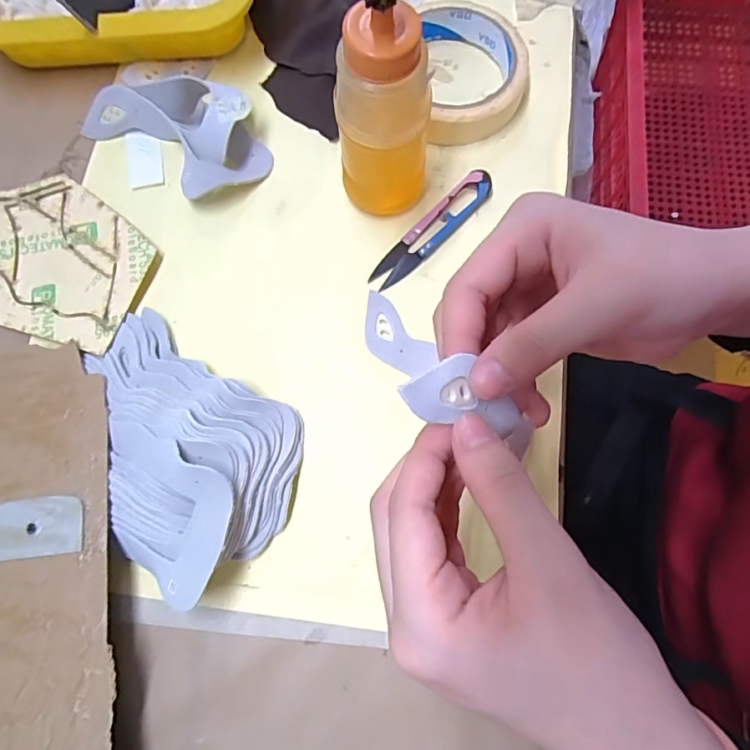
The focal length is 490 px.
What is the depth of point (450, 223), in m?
0.30
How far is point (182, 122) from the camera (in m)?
0.30
